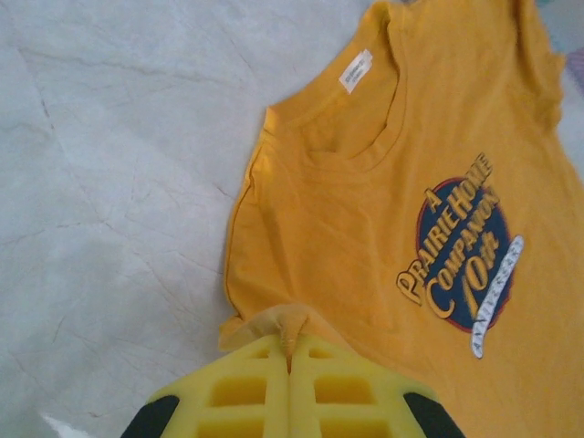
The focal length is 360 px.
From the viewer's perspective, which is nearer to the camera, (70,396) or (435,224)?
(70,396)

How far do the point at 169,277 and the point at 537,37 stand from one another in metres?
0.553

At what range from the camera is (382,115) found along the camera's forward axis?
33.4cm

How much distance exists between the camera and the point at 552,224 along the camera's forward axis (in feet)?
1.490

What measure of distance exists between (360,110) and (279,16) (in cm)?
10.4

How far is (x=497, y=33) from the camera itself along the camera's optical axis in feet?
1.448

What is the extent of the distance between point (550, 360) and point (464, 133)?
28.7 cm

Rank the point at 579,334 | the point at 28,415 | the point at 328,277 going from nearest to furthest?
the point at 28,415 → the point at 328,277 → the point at 579,334

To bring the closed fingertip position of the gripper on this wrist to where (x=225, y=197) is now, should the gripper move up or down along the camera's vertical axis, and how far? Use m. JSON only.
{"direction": "up", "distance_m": 0.051}

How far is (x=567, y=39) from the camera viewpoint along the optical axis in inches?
20.78

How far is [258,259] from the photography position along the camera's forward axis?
0.256 meters

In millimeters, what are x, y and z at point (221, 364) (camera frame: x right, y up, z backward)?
(-14, -30, -74)

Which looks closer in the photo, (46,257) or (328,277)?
(46,257)

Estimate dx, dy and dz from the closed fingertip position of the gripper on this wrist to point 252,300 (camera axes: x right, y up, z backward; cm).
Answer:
(-2.4, -2.0, -15.3)

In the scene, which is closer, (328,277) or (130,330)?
(130,330)

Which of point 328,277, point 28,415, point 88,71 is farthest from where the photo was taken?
point 328,277

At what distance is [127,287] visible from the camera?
21.8 centimetres

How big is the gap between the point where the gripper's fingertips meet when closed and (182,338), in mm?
159

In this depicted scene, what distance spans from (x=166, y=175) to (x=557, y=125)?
52.2 centimetres

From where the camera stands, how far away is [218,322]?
0.242 meters

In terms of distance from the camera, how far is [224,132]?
0.258 m

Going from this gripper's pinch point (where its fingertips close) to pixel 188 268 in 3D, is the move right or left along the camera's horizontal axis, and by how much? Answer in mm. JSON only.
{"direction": "left", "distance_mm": 66}

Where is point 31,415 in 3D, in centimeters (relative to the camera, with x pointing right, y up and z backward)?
(-13.7, -10.5, -19.0)

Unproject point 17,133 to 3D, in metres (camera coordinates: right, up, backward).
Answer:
(-0.152, 0.049, -0.200)

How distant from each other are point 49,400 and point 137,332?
5.4 centimetres

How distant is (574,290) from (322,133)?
1.374 ft

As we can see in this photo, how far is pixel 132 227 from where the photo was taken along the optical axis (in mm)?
223
